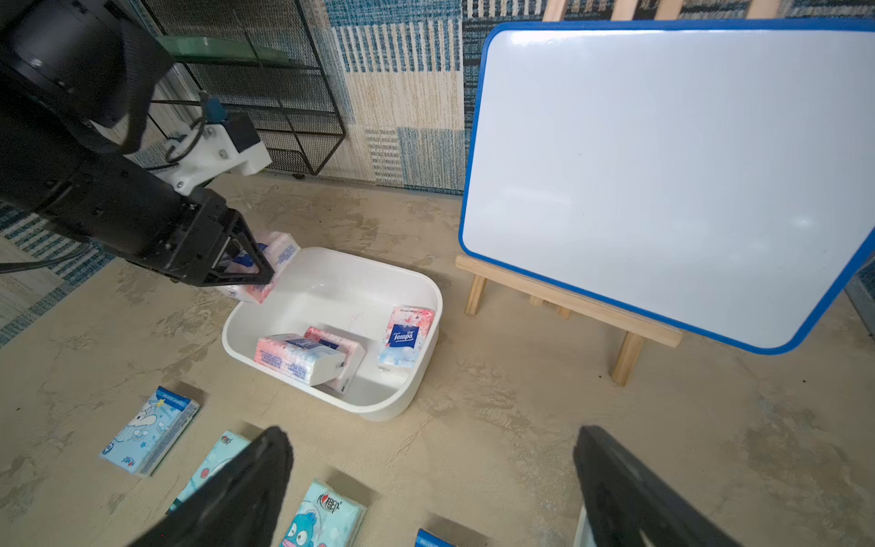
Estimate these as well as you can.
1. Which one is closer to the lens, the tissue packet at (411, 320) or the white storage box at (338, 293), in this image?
tissue packet
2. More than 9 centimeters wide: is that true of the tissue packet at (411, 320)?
nope
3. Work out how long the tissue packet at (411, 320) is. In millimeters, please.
78
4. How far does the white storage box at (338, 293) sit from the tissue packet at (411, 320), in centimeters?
14.1
